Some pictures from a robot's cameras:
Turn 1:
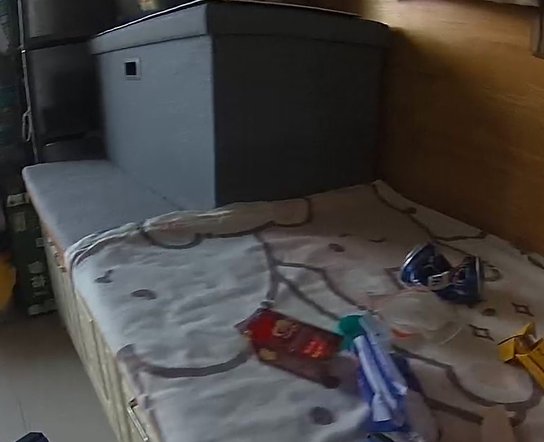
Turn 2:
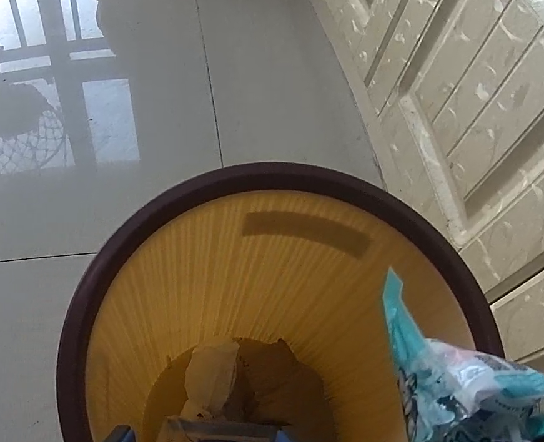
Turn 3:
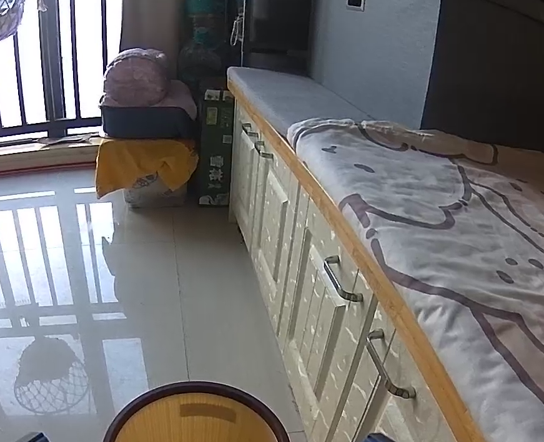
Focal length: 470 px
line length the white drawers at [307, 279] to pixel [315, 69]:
77.8 centimetres.
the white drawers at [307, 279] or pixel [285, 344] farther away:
Pixel [285, 344].
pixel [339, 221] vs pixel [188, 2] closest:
Pixel [339, 221].
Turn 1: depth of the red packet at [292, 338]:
41.5 centimetres.
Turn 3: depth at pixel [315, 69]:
135.7 centimetres.
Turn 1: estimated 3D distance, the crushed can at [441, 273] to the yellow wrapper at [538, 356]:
19.5 centimetres.
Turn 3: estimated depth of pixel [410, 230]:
49.0 centimetres.
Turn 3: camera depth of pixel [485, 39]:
75.7 centimetres.
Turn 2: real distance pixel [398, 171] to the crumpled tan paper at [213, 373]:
34.2 centimetres.
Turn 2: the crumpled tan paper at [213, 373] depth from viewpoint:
42.6 centimetres.
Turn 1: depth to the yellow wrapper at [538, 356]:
39.7 centimetres.
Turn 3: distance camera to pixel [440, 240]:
47.9 centimetres.
